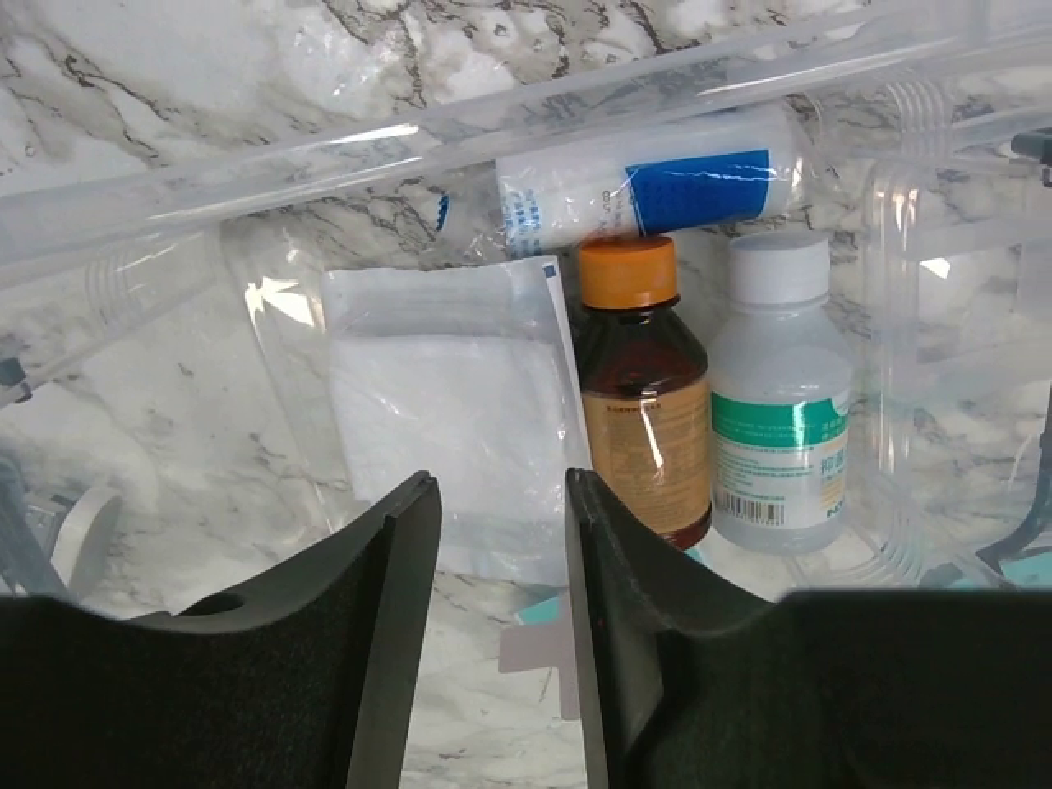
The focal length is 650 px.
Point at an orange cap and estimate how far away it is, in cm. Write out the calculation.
Pixel: (627, 275)
Edge pixels: (580, 277), (677, 270)
Size in the image = sqrt((677 - 580)^2 + (277 - 270)^2) = 97 px
True size: about 2.8 cm
Distance from the camera = focal length * true size / size in the image = 650 * 2.8 / 97 = 18.8 cm
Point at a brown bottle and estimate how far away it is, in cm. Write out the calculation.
Pixel: (641, 360)
Edge pixels: (584, 399), (708, 389)
Size in the image = sqrt((708 - 584)^2 + (399 - 389)^2) = 124 px
True size: about 3.8 cm
Distance from the camera = focal length * true size / size in the image = 650 * 3.8 / 124 = 19.9 cm
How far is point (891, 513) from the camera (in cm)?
25.9
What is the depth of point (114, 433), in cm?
23.7
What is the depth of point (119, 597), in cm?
26.8
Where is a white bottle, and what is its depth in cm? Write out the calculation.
Pixel: (779, 357)
Edge pixels: (781, 232), (781, 553)
Size in the image = 553 - 232 = 321 px
True size: about 10.1 cm
Distance from the camera = focal length * true size / size in the image = 650 * 10.1 / 321 = 20.5 cm
